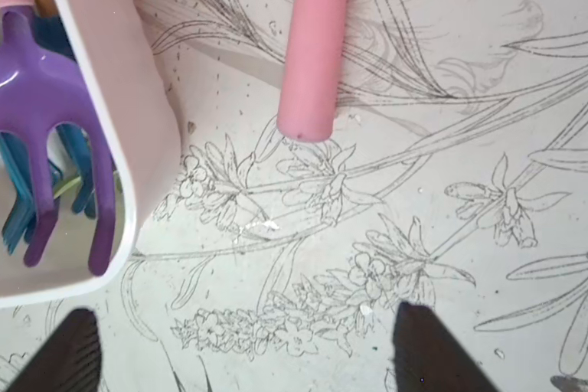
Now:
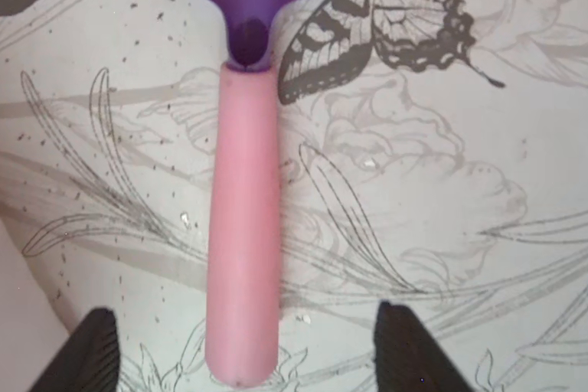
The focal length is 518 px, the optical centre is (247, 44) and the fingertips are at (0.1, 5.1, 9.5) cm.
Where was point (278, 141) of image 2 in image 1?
out of view
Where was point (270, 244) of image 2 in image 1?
[335, 28]
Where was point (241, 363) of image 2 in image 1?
[304, 120]
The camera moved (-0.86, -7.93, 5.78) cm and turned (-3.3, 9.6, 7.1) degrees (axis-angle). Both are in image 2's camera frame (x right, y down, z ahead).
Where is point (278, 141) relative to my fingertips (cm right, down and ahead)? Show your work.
Same point in image 1: out of view, so can't triangulate
Estimated depth ≈ 17.0 cm
Right of the camera ≈ 1.0 cm
Down from the camera ≈ 3.0 cm
From the fingertips = (right, down, depth) - fingertips = (1.0, 3.0, 17.0) - (0.1, 5.1, 9.5) = (0.9, -2.1, 7.5) cm
Would the fingertips close on that exact spot? no
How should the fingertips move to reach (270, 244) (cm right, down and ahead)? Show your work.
Same point in image 1: (335, 28)
Lens distortion: small
With the camera's turn undone = (335, 28) rotated by (3.3, -9.6, -7.1) degrees = (243, -7)
Disparity in y = -7 - 244 = -251 px
Pixels from centre = -7 - 44 = -51 px
Depth = (focal length * move down - pixels from centre * move ahead) / disparity = (518 * (-7.93) - (-51) * 5.78) / (-251) = (-4107.74 - (-294.78)) / (-251) = -3812.96 / (-251) = 15.2 cm
Right of the camera ≈ 0.7 cm
Down from the camera ≈ 5.5 cm
From the fingertips = (right, down, depth) - fingertips = (0.7, 5.5, 15.2) - (0.1, 5.1, 9.5) = (0.6, 0.4, 5.7) cm
Would the fingertips close on that exact spot? no
